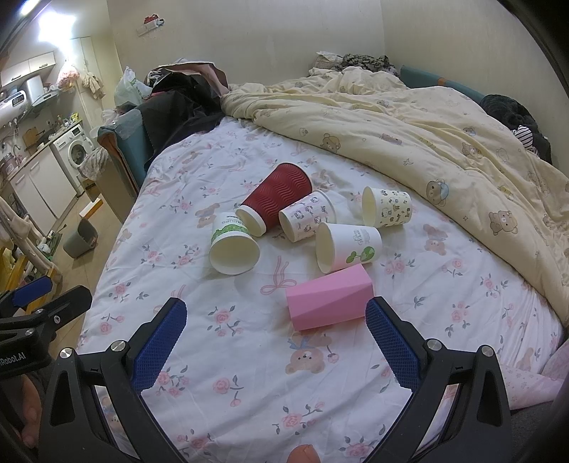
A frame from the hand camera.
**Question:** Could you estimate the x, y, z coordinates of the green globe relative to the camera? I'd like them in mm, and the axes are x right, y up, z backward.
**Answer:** (91, -14, -268)

